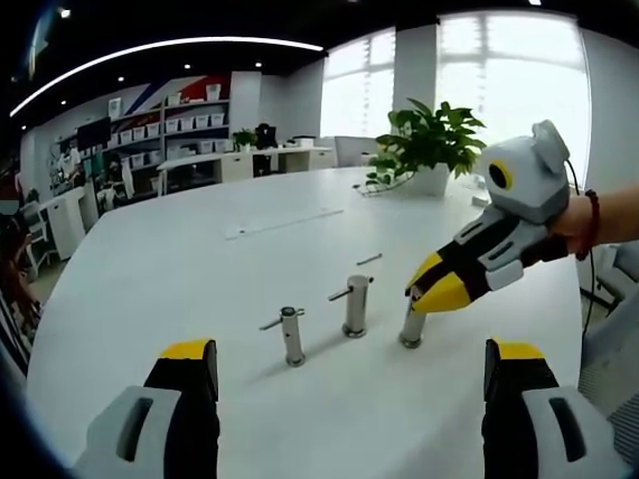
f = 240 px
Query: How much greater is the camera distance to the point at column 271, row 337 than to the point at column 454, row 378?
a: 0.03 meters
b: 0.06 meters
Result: b
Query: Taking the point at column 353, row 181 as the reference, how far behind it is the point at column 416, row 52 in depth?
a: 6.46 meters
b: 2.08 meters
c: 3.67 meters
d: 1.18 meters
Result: d
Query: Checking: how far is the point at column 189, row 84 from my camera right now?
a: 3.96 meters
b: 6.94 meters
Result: a
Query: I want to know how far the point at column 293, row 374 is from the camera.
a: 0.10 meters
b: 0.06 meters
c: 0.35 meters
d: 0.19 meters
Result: d
